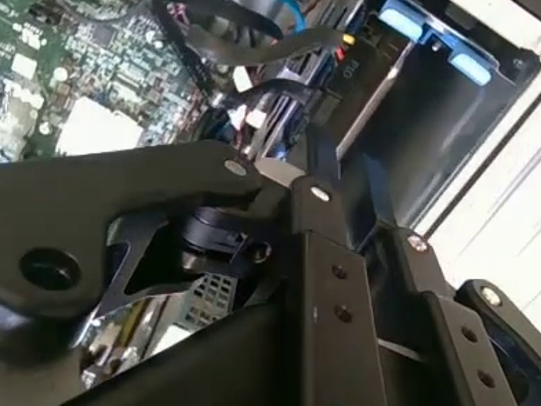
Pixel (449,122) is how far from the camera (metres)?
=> Roughly 0.245 metres
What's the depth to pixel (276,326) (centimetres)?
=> Roughly 8.7 centimetres
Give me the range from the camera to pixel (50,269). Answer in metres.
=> Roughly 0.075 metres
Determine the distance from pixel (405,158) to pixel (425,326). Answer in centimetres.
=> Roughly 18.7 centimetres
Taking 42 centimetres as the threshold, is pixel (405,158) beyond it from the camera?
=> Nope
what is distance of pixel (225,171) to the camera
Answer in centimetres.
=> Roughly 11.1 centimetres
